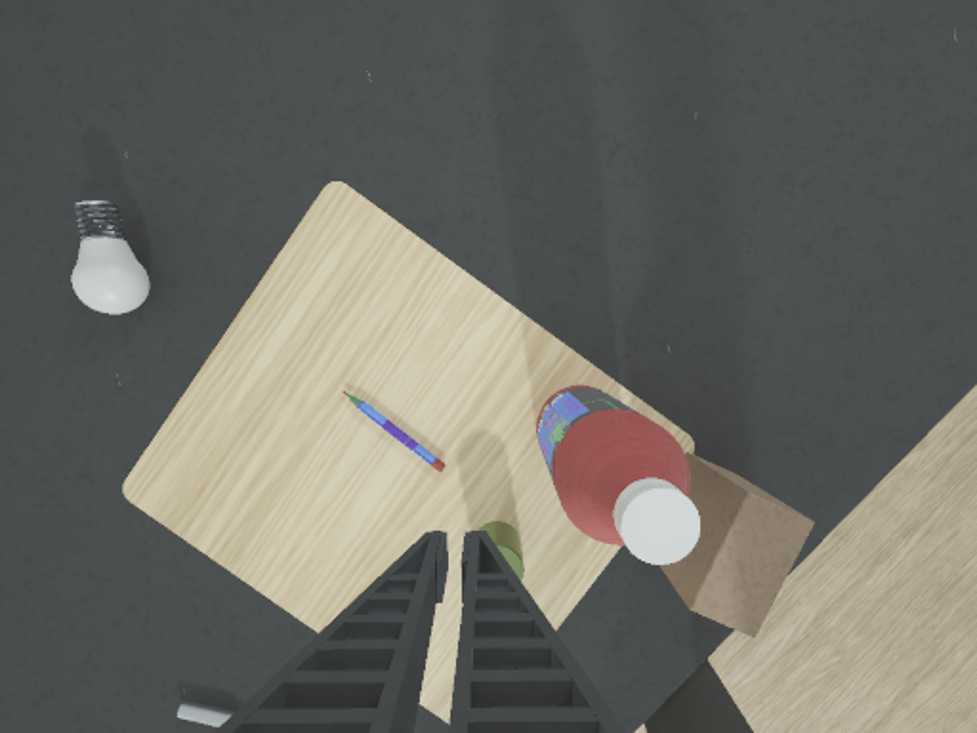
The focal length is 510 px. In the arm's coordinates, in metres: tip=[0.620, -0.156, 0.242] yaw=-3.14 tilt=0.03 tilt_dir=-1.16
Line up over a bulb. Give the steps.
Bulb: at (107, 262)
Spot straight below the gripper: (482, 405)
Gap right in the picture ≈ -0.250 m
Gap up in the picture ≈ 0.105 m
Picture right, in the arm's axes = (cos(yaw), sin(yaw)) = (cos(-3.14), sin(-3.14)) = (-1.000, -0.002)
Picture up, in the arm's axes = (-sin(yaw), cos(yaw)) = (0.002, -1.000)
Move = gap right · picture right + gap up · picture up = -0.250 · (-1.000, -0.002) + 0.105 · (0.002, -1.000) = (0.250, -0.104) m
Target = tip + move = (0.620, -0.156) + (0.250, -0.104) = (0.870, -0.260) m
Distance to move = √(0.250² + (-0.104)²) = 0.271 m
Lined up before the move (within 0.02 m)? 0.271 ≥ 0.02, so no
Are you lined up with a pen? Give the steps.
Pen: at (397, 434)
Spot straight below the gripper: (482, 405)
Gap right in the picture ≈ -0.063 m
Gap up in the picture ≈ -0.020 m
Picture right, in the arm's axes = (cos(yaw), sin(yaw)) = (cos(-3.14), sin(-3.14)) = (-1.000, -0.002)
Picture up, in the arm's axes = (-sin(yaw), cos(yaw)) = (0.002, -1.000)
Move = gap right · picture right + gap up · picture up = -0.063 · (-1.000, -0.002) + (-0.020) · (0.002, -1.000) = (0.063, 0.020) m
Target = tip + move = (0.620, -0.156) + (0.063, 0.020) = (0.683, -0.136) m
Distance to move = √(0.063² + 0.020²) = 0.066 m
Lined up (within 0.02 m)? 0.066 ≥ 0.02, so no
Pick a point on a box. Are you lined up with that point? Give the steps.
Box: at (737, 548)
Spot straight below the gripper: (482, 405)
Gap right in the picture ≈ 0.147 m
Gap up in the picture ≈ -0.069 m
Picture right, in the arm's axes = (cos(yaw), sin(yaw)) = (cos(-3.14), sin(-3.14)) = (-1.000, -0.002)
Picture up, in the arm's axes = (-sin(yaw), cos(yaw)) = (0.002, -1.000)
Move = gap right · picture right + gap up · picture up = 0.147 · (-1.000, -0.002) + (-0.069) · (0.002, -1.000) = (-0.147, 0.069) m
Target = tip + move = (0.620, -0.156) + (-0.147, 0.069) = (0.473, -0.087) m
Distance to move = √((-0.147)² + 0.069²) = 0.162 m
Lined up (within 0.02 m)? 0.162 ≥ 0.02, so no
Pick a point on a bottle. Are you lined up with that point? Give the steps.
Bottle: at (615, 470)
Spot straight below the gripper: (482, 405)
Gap right in the picture ≈ 0.062 m
Gap up in the picture ≈ -0.004 m
Picture right, in the arm's axes = (cos(yaw), sin(yaw)) = (cos(-3.14), sin(-3.14)) = (-1.000, -0.002)
Picture up, in the arm's axes = (-sin(yaw), cos(yaw)) = (0.002, -1.000)
Move = gap right · picture right + gap up · picture up = 0.062 · (-1.000, -0.002) + (-0.004) · (0.002, -1.000) = (-0.062, 0.004) m
Target = tip + move = (0.620, -0.156) + (-0.062, 0.004) = (0.558, -0.152) m
Distance to move = √((-0.062)² + 0.004²) = 0.062 m
Lined up (within 0.02 m)? 0.062 ≥ 0.02, so no
